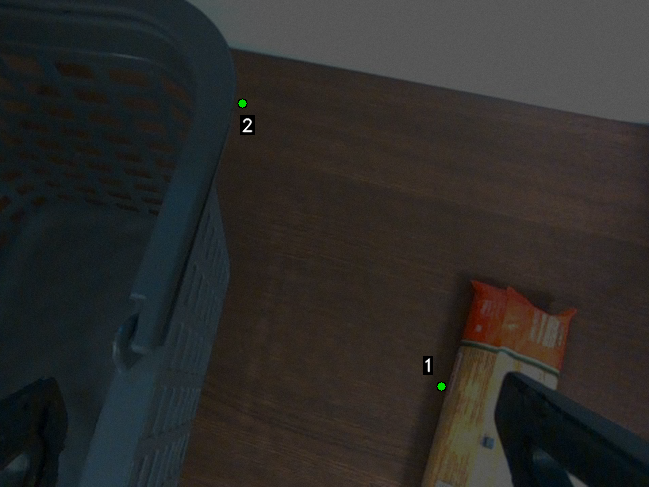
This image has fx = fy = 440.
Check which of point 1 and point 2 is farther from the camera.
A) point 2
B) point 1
A
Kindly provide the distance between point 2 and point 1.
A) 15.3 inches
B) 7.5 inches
A
